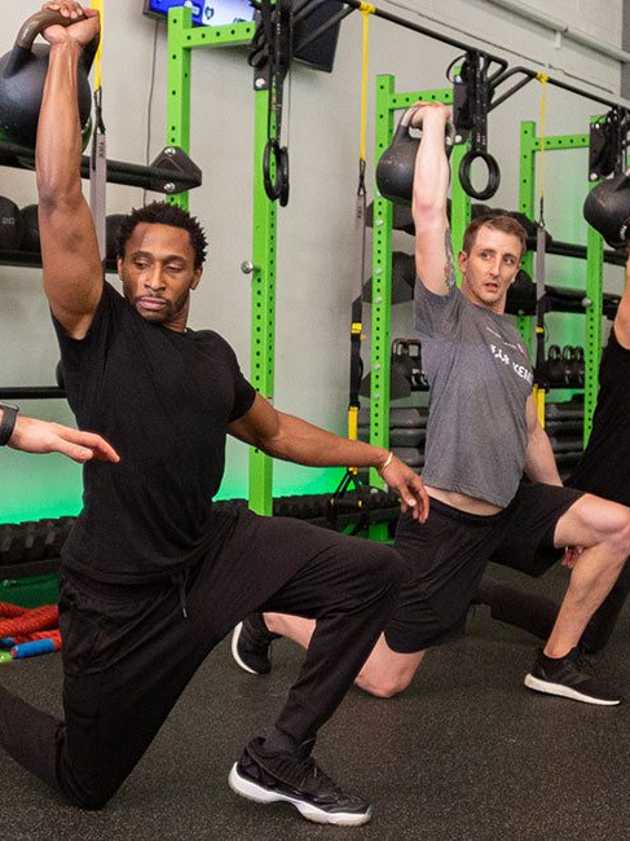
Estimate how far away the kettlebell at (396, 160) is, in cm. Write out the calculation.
Edges: (402, 125), (391, 202)
Real size: about 25.0 cm
Apparent size = sqrt((402 - 391)^2 + (202 - 125)^2) = 78 px
Focal length: about 1570 px
Depth = focal length * real size / apparent size = 1570 * 25.0 / 78 = 503.2 cm
